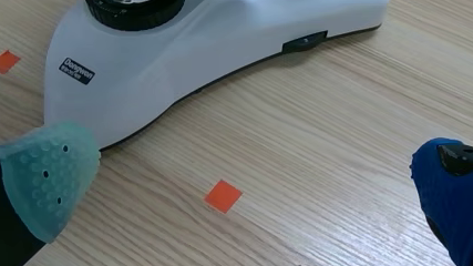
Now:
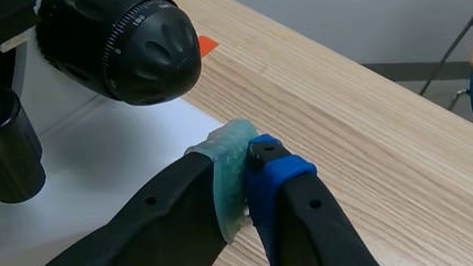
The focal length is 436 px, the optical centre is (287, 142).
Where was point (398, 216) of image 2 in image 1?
[471, 33]
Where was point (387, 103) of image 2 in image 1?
out of view
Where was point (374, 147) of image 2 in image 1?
out of view
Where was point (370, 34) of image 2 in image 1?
out of view
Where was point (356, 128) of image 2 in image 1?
out of view
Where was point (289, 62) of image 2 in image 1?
out of view
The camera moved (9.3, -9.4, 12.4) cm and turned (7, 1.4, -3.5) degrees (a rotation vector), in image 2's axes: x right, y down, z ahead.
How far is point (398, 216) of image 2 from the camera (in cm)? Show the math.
Same point in image 1: (471, 33)
Lens distortion: small
Without the rotation = (471, 33) rotated by (-7, -1.4, 3.5) degrees = (459, 100)
Shift in y = 100 − 216 = -116 px
Pixels from centre = 100 − 142 = -42 px
Depth = (focal length × move down − pixels from centre × move ahead) / shift = (436 × (-9.4) − (-42) × 12.4) / (-116) = (-4098.4 − (-520.8)) / (-116) = -3577.6 / (-116) = 30.8 cm
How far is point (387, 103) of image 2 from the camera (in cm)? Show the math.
Same point in image 1: out of view, so can't triangulate
Estimated depth ≈ 37.0 cm
